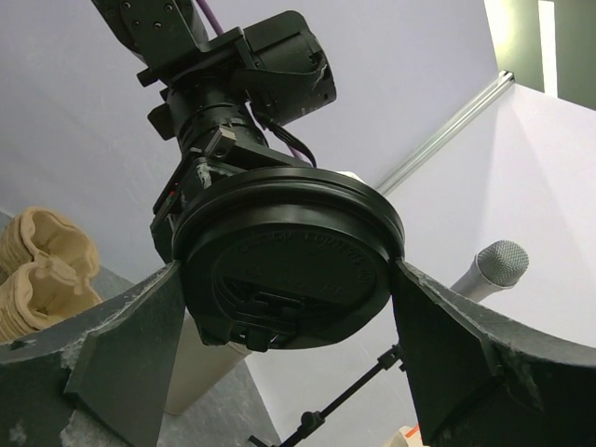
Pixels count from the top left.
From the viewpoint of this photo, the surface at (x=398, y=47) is 82 centimeters away.
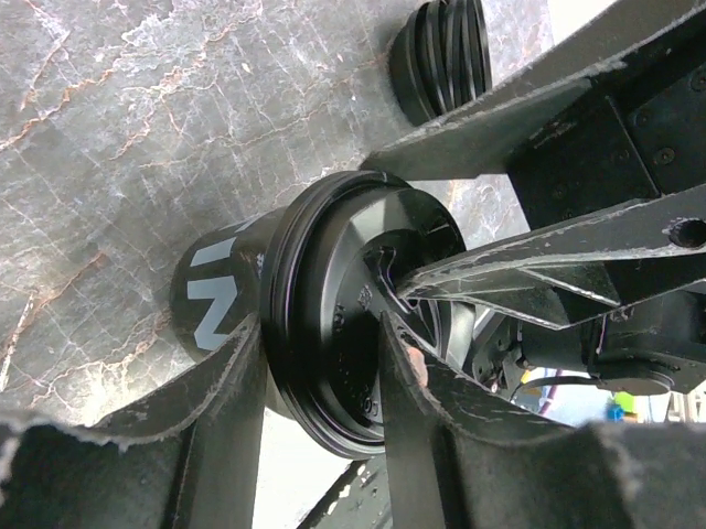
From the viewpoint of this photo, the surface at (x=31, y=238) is 16 centimeters away.
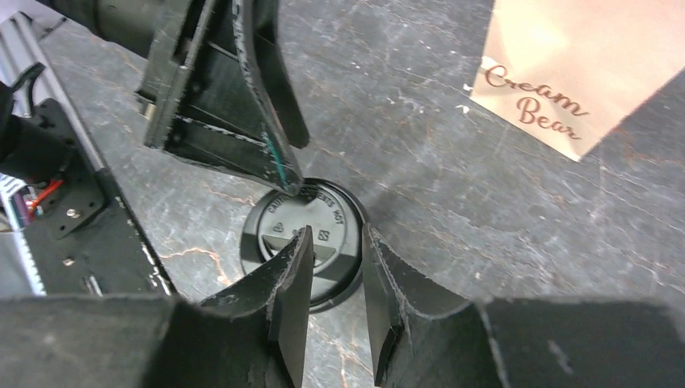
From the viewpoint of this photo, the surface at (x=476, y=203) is 31 centimeters away.
